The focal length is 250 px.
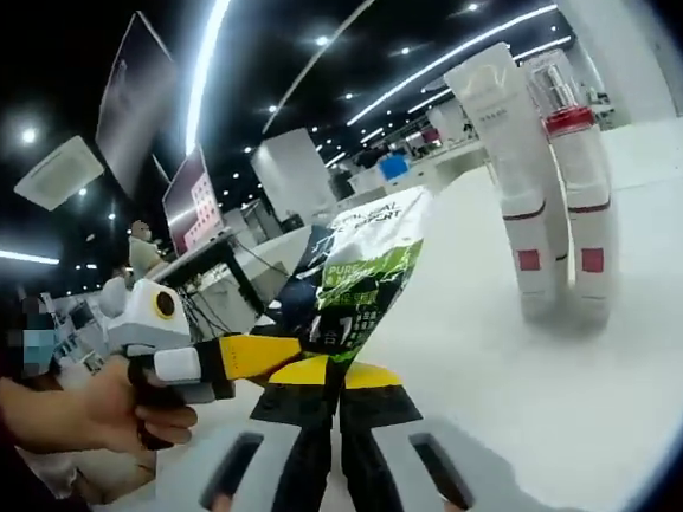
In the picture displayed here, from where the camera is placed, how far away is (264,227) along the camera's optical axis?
17.828 ft

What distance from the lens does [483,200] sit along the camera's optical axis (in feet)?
1.676

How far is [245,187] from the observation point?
17.909 ft

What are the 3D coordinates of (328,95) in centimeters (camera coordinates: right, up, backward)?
(-22.6, 299.8, -397.2)

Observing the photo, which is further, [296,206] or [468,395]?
[296,206]

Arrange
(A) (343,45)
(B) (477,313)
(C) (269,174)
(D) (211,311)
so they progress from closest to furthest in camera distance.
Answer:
(B) (477,313) → (D) (211,311) → (A) (343,45) → (C) (269,174)

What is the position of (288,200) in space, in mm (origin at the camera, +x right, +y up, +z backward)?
(-1026, 1075, -4681)

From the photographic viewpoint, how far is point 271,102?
3372mm

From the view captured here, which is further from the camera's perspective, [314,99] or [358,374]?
[314,99]

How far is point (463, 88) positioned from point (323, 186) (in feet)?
16.456

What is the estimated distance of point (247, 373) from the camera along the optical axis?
0.427 feet

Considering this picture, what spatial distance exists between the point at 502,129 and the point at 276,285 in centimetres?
201.3

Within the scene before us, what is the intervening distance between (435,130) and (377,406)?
5.732 metres

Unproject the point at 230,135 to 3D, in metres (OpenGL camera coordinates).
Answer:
(-1.914, 2.084, -3.658)

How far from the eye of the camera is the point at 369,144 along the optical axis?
523.9cm

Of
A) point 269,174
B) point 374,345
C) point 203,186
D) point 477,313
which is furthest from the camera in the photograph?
point 269,174

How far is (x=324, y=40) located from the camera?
7.510ft

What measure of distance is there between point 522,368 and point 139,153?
36.13 inches

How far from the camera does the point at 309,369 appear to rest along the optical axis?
0.097 meters

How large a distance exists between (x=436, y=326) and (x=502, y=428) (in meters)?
0.127

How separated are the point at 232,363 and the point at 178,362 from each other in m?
0.037

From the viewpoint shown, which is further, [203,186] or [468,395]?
[203,186]

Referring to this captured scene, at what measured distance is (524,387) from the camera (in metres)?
0.108
